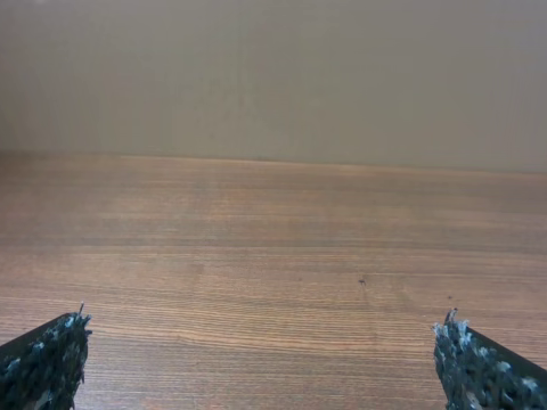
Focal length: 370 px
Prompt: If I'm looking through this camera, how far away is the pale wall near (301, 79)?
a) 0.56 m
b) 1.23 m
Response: a)

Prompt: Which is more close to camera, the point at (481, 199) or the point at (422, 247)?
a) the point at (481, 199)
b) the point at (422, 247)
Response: b)

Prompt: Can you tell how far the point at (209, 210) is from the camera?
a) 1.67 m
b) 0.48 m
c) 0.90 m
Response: b)

